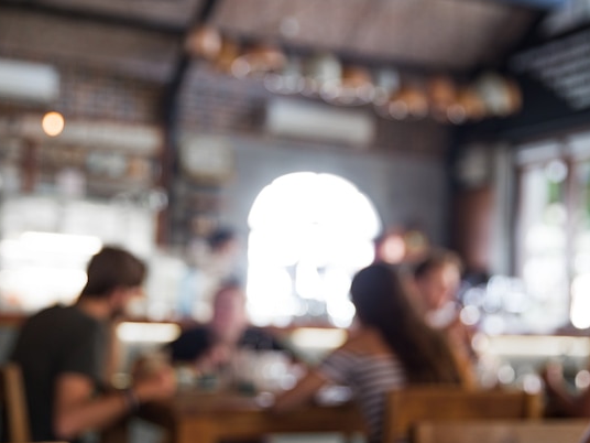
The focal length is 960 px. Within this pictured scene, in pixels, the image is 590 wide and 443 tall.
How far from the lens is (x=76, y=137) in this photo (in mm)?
8696

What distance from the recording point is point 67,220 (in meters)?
8.23

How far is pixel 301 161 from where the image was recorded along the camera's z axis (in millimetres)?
9797

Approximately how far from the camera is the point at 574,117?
8866mm

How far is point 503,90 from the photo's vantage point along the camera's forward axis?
330 inches

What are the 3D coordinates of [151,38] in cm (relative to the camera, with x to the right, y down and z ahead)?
(-132, -169, 890)

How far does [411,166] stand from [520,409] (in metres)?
7.77

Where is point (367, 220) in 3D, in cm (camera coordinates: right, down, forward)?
(77, -1, 1027)

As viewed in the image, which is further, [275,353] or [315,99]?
[315,99]

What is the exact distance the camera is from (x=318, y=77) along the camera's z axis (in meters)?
7.41

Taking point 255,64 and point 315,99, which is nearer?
point 255,64

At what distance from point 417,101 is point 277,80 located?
5.73 feet

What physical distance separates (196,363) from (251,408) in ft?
4.68

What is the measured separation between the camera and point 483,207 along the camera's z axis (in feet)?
32.5

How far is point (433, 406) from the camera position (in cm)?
243

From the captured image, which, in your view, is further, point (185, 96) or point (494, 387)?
point (185, 96)

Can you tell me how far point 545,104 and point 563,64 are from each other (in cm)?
41

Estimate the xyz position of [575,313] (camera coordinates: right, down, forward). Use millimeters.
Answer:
(2526, 829, 8649)

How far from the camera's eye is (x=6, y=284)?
7906mm

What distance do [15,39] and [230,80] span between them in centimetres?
204

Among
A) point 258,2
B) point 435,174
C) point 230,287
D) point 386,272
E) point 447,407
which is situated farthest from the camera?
point 435,174

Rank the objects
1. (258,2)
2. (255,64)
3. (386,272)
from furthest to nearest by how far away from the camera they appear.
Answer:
(258,2) > (255,64) > (386,272)

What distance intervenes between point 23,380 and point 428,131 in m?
7.94
